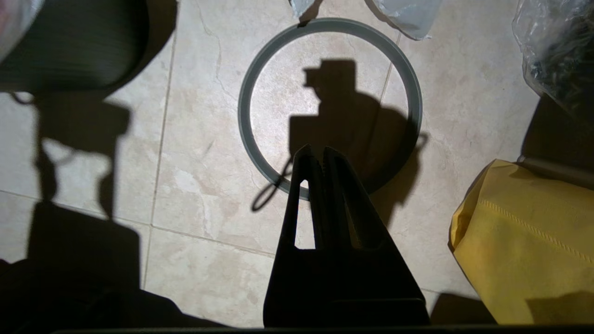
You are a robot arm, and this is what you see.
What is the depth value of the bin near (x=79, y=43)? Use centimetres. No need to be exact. The camera is 29 centimeters from the bin near (x=79, y=43).
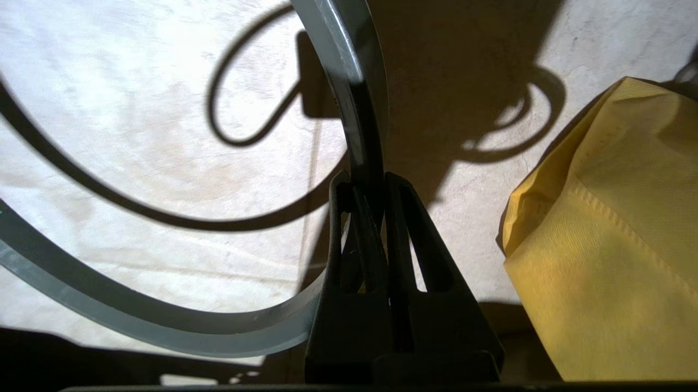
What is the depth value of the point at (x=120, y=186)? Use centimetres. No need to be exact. The camera is 26 centimeters from the point at (x=120, y=186).
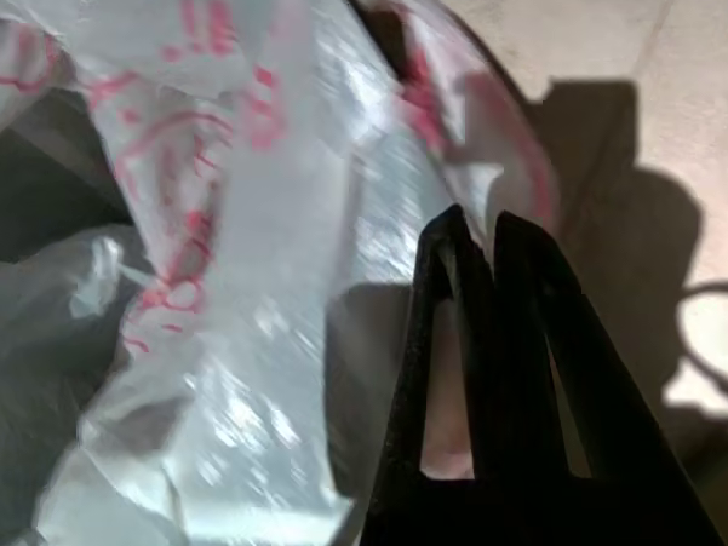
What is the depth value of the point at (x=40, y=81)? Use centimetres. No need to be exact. The camera is 28 centimeters from the point at (x=40, y=81).
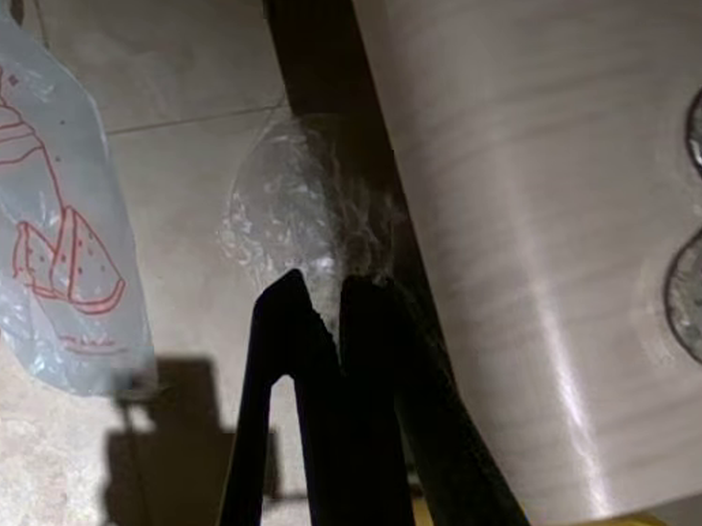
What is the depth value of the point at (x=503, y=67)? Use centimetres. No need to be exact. The camera is 46 centimeters from the point at (x=503, y=67).
